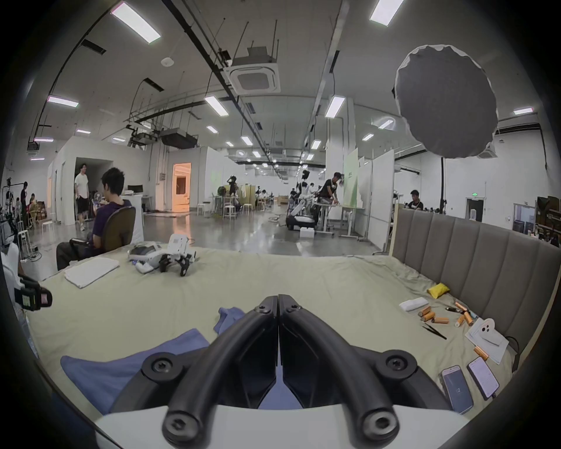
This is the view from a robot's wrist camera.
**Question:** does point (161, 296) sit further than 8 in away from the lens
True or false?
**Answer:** True.

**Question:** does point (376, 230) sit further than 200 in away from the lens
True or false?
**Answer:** False.

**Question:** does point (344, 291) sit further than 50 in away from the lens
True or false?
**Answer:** False.

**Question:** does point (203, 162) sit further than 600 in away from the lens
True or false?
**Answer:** False.

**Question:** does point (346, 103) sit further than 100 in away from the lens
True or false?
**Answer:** True.

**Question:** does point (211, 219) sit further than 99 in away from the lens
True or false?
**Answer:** True.

